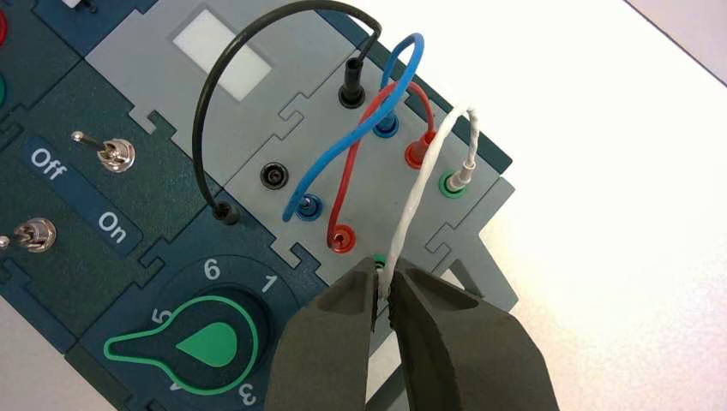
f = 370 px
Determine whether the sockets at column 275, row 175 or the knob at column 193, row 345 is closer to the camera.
The knob.

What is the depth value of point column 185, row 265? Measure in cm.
18 cm.

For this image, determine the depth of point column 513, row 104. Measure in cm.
28 cm.

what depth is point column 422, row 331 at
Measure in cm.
9 cm.

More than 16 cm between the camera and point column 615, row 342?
Yep.

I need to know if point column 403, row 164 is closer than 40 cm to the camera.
Yep.

